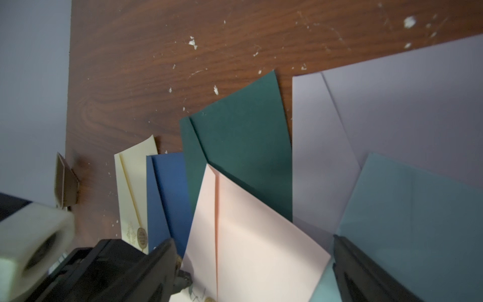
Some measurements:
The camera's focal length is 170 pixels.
alignment offset from the gripper's centerline to the dark green envelope seen at (235, 135) = 1.2cm left; 3.1cm up
the blue envelope seen at (413, 217) alignment move from the gripper's centerline = 8.4cm right; 2.1cm up
axial distance tip to the dark green envelope seen at (235, 135) = 7.9cm
L/R of the brown wax seal seen at (141, 233) w.r.t. gripper = left
